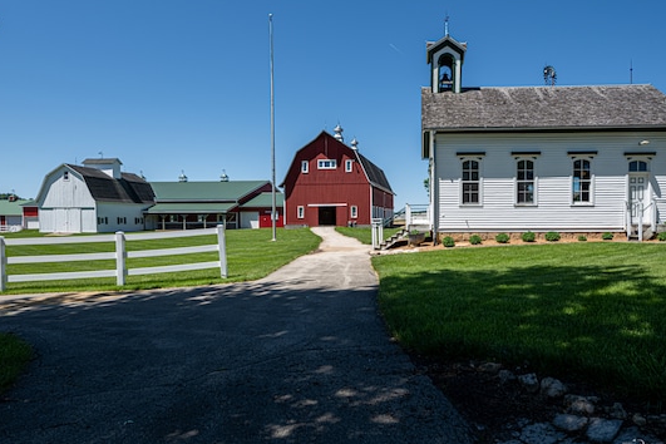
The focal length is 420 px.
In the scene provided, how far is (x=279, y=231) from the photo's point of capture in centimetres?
3490

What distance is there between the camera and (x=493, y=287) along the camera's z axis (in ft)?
24.3

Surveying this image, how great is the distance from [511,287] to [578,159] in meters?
13.6

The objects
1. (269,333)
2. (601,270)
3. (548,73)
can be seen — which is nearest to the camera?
(269,333)

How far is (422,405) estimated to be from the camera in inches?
126

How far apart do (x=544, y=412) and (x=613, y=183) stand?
18.3 m

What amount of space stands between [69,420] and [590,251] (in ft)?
47.9

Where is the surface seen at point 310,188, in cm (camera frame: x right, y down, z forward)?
(-209, -310, 3936)

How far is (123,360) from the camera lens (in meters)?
4.57

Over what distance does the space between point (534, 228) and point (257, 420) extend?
17904 mm

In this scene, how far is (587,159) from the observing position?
17.8 meters

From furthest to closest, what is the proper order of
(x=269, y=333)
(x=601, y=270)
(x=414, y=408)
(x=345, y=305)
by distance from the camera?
(x=601, y=270) > (x=345, y=305) > (x=269, y=333) > (x=414, y=408)

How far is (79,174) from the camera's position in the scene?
151ft

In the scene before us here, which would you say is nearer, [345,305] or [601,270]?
[345,305]

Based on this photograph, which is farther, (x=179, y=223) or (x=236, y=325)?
(x=179, y=223)

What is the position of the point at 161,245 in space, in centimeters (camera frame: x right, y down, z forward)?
(-1171, 161, 2879)

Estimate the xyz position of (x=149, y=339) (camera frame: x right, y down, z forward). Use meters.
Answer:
(-2.32, 1.49, 5.33)

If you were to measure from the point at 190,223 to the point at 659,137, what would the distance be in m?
45.6

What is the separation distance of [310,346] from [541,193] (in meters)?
16.5

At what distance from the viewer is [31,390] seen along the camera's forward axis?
12.6 feet

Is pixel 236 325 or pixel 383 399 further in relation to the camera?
pixel 236 325

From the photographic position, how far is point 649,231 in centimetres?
1666

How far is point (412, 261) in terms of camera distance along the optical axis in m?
12.6
